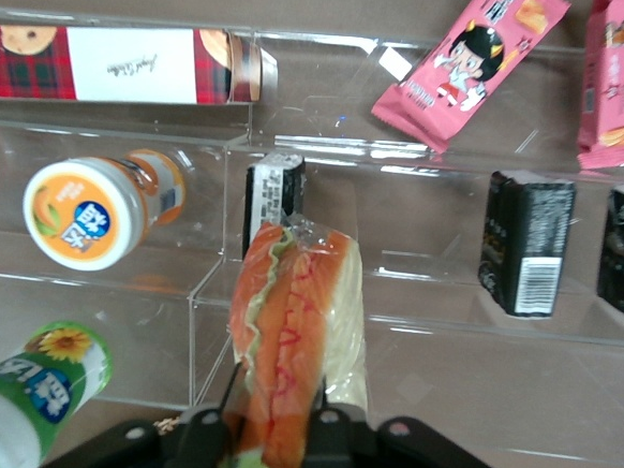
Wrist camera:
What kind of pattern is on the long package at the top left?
It has a red and dark plaid pattern on either side of a white panel.
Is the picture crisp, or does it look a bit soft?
It looks a bit soft and grainy, so most of the small print is hard to read.
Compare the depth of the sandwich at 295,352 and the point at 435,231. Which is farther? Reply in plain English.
Of the sandwich at 295,352 and the point at 435,231, the one with the larger depth is the point at 435,231.
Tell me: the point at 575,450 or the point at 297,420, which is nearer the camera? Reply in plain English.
Measured from the camera, the closer of the point at 575,450 and the point at 297,420 is the point at 297,420.
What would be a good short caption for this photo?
Gripper holding a wrapped sandwich over snack shelves
